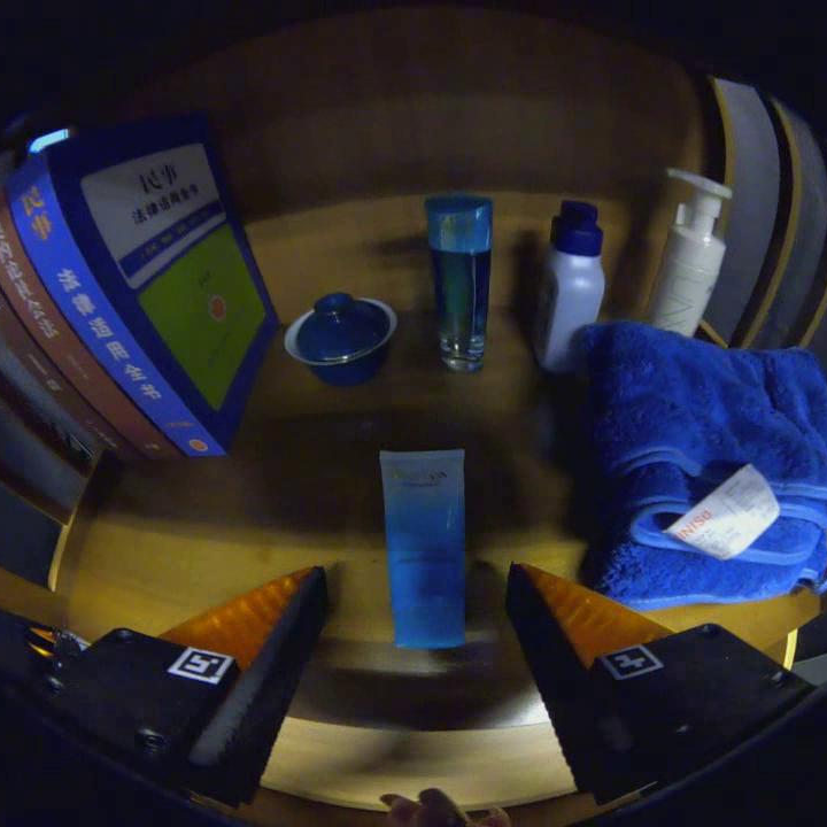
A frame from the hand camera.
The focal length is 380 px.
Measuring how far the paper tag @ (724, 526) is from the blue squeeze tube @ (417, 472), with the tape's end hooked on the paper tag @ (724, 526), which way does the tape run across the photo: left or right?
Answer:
left
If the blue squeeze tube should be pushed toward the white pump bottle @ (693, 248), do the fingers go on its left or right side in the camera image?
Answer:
left
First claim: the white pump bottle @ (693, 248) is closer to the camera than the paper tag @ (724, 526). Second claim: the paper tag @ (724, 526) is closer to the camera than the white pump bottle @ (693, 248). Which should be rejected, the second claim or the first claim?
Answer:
the first claim
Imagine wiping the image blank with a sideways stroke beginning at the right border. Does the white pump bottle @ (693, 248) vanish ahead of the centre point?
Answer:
yes
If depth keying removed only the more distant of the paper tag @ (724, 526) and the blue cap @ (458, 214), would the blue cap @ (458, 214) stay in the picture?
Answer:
no
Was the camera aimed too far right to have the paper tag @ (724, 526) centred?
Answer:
no
